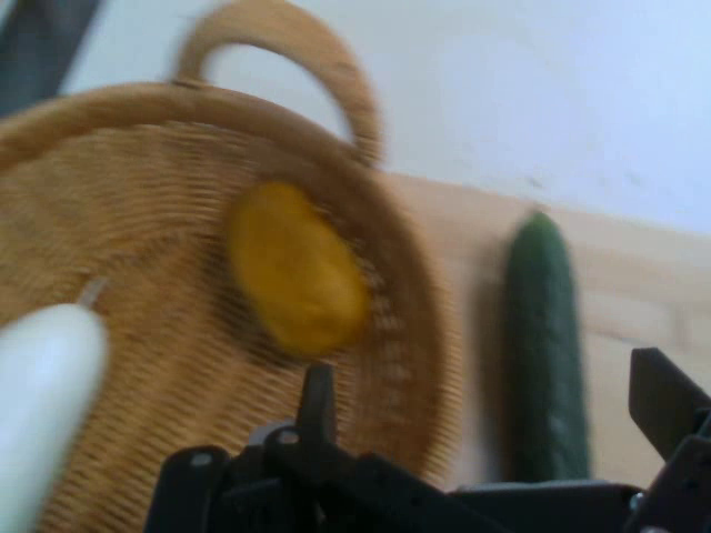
> Tell me the distance from the viewpoint to the spot at pixel 106,443.
a) 19.0 cm
b) 32.8 cm
b) 32.8 cm
> Looking at this photo, what's the depth of the spot at pixel 687,39?
a) 43.7 cm
b) 87.5 cm
a) 43.7 cm
> Length of the straight line joining the spot at pixel 687,39 and the spot at pixel 434,29?
a) 11.3 cm
b) 16.2 cm
b) 16.2 cm
> what is distance between the spot at pixel 474,339 and the spot at pixel 521,232
a) 6.0 cm
b) 16.4 cm
c) 9.9 cm
a) 6.0 cm
